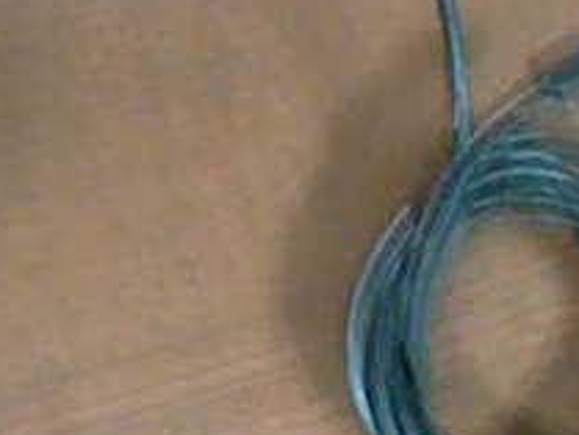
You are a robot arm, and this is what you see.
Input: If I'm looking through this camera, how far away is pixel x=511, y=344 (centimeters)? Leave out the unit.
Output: 30.0
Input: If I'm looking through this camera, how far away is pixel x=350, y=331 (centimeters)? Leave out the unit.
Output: 30.3
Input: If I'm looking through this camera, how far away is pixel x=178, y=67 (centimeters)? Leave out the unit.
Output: 34.2
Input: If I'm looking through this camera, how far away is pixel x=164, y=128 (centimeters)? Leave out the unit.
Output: 33.8
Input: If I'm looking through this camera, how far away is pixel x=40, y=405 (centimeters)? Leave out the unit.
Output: 32.3
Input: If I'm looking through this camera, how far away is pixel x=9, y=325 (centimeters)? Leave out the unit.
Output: 33.2
